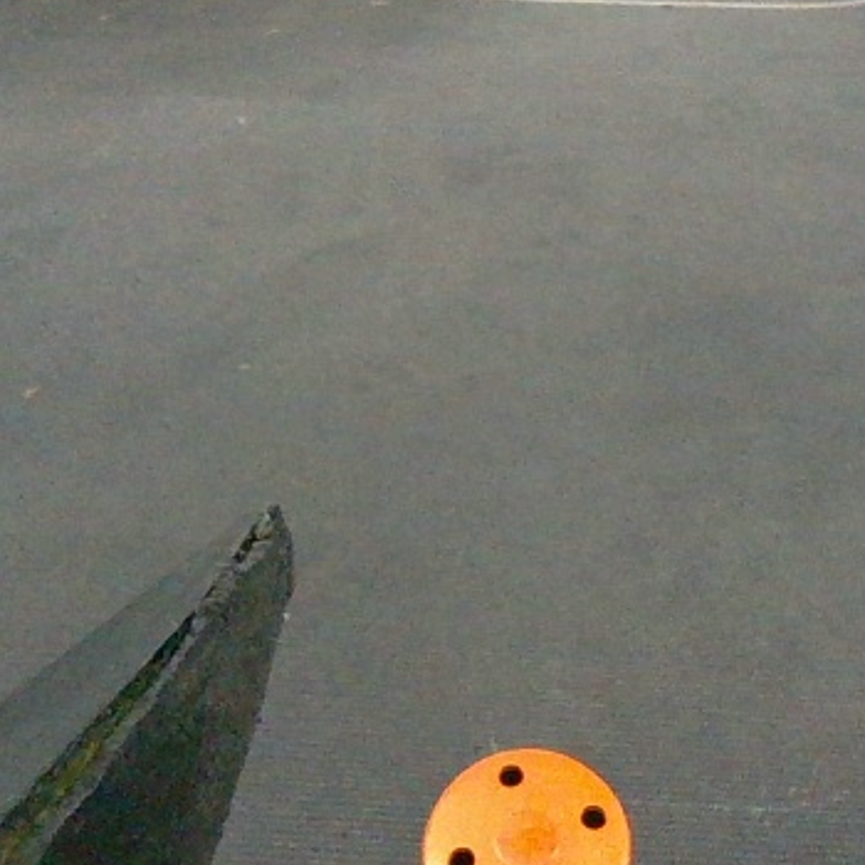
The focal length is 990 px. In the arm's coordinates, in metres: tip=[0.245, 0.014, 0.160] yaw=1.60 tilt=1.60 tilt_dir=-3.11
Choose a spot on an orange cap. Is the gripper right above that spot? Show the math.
Orange cap: at (525, 834)
Spot straight below the gripper: below the image
Gap right in the image ≈ -0.017 m
Gap up in the image ≈ 0.066 m
Image right, in the arm's axes = (cos(yaw), sin(yaw)) = (cos(1.60), sin(1.60)) = (-0.029, 1.000)
Image up, in the arm's axes = (-sin(yaw), cos(yaw)) = (-1.000, -0.029)
Move = gap right * image right + gap up * image up = -0.017 * (-0.029, 1.000) + 0.066 * (-1.000, -0.029) = (-0.066, -0.019) m
Goal = tip + move = (0.245, 0.014) + (-0.066, -0.019) = (0.179, -0.005) m
Distance to move = sqrt((-0.066)^2 + (-0.019)^2) = 0.069 m
Lined up (within 0.02 m)? 0.069 >= 0.02, so no
